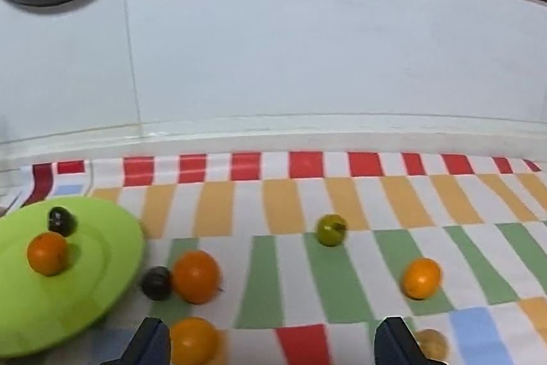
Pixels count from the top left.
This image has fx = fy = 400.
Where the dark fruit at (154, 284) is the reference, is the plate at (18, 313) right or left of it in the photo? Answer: left
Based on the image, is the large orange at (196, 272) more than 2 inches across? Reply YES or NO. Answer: NO
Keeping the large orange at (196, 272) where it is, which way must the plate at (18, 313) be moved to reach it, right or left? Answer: right
